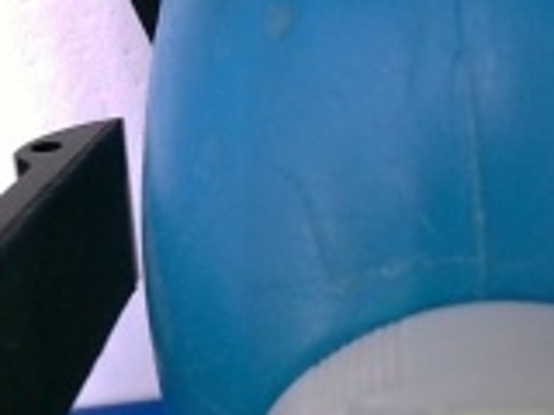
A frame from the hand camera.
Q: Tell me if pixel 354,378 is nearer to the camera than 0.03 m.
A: nope
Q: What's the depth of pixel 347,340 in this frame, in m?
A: 0.064 m
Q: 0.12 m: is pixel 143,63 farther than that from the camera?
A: yep
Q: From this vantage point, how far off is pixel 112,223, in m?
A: 0.109 m
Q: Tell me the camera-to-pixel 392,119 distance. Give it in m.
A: 0.062 m
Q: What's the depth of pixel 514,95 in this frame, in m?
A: 0.061 m
